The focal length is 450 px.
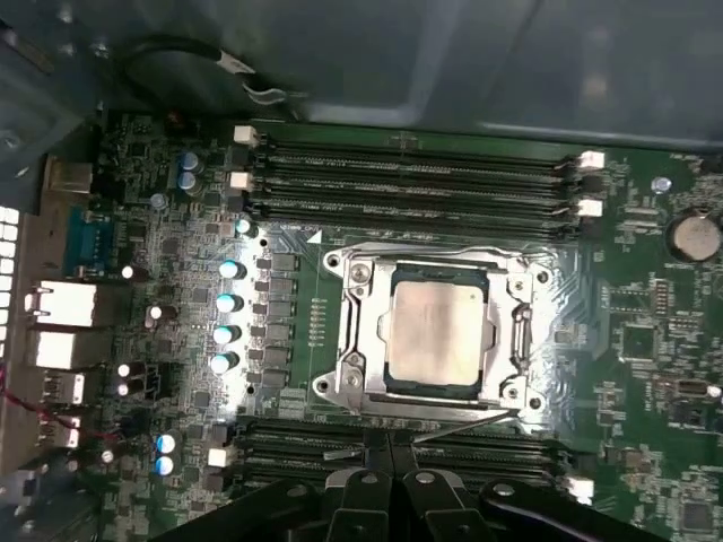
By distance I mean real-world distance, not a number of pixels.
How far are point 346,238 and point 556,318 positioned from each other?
100 millimetres

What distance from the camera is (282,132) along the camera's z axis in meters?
0.20

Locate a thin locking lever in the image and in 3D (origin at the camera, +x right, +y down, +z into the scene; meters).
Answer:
(469, 422), at (0.048, 0.064, 0.195)

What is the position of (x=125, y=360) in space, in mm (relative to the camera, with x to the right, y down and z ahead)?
(-104, 38, 199)

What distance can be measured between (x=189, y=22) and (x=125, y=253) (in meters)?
0.11

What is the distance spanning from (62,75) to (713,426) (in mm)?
290

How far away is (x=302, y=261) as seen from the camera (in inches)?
7.93

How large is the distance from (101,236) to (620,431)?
9.72 inches

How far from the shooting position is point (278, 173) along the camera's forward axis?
19.9 cm

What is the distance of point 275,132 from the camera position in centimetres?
20.2

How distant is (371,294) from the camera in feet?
0.64

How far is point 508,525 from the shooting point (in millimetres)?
102

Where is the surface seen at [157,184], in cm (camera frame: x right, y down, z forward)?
(-9.2, -4.2, 20.4)

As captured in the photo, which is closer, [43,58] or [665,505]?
[43,58]

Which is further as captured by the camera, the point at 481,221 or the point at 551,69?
the point at 481,221

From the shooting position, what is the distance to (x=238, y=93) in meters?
0.19

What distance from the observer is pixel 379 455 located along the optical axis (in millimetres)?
131

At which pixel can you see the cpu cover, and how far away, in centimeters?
(515, 377), 19.3 centimeters
